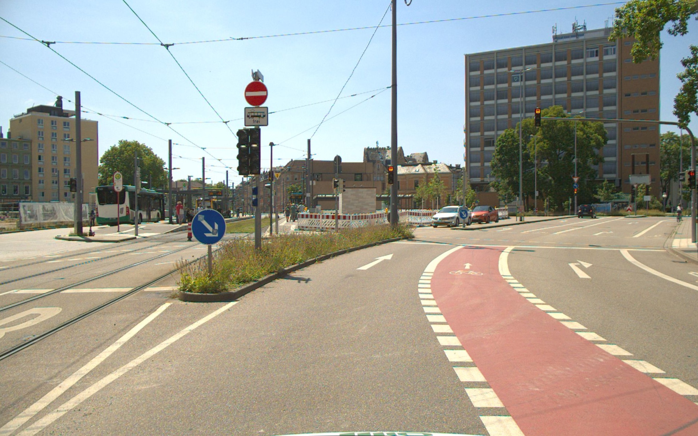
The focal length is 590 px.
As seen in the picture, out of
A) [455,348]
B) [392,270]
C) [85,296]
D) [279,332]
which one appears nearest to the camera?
[455,348]

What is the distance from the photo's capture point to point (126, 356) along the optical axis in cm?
612

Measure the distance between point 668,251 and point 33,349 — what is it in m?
21.4

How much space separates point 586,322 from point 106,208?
145 ft

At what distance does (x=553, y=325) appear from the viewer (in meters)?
7.97

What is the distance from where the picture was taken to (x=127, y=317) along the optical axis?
8.22 m

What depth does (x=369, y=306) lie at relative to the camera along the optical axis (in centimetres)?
938

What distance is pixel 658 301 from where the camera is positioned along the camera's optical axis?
33.5 feet

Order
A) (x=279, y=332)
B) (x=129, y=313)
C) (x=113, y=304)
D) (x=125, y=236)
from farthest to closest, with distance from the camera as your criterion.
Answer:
(x=125, y=236) > (x=113, y=304) > (x=129, y=313) > (x=279, y=332)

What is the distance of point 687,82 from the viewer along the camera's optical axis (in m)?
21.4

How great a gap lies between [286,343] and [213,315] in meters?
1.95

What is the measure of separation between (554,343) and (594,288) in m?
5.54

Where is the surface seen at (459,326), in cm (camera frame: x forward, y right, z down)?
(776, 138, 141)

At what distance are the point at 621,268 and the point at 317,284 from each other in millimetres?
8821

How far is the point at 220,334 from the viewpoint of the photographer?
725 centimetres

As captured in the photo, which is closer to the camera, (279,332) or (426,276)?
(279,332)

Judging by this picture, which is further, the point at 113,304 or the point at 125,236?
the point at 125,236

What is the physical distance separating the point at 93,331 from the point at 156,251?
48.9ft

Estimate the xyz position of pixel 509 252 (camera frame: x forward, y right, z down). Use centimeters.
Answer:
(2080, 549, 129)

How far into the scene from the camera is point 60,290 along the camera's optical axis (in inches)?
443

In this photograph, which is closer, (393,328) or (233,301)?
(393,328)

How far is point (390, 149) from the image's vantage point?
27789 mm

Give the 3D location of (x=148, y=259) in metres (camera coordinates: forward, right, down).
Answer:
(18.19, -6.39, 1.34)
